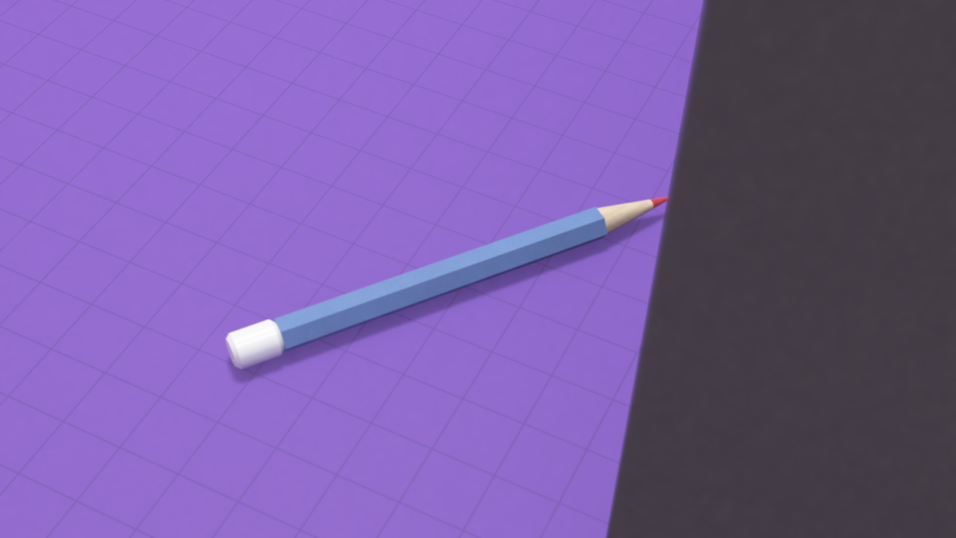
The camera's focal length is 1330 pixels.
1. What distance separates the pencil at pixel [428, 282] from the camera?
Approximately 302 mm.
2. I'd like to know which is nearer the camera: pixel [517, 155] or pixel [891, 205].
Pixel [891, 205].
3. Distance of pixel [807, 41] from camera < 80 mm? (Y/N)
N.
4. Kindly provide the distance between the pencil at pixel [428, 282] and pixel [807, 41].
Close to 177 mm.
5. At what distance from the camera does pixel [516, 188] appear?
Its depth is about 334 mm.
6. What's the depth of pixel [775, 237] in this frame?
About 153 mm.
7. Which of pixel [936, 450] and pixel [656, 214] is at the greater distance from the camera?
I think pixel [656, 214].
